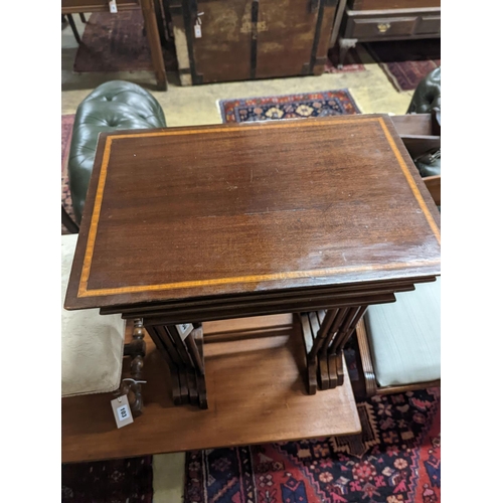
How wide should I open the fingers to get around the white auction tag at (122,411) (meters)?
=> Approximately 0.031m.
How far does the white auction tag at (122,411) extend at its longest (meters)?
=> Approximately 0.056m.
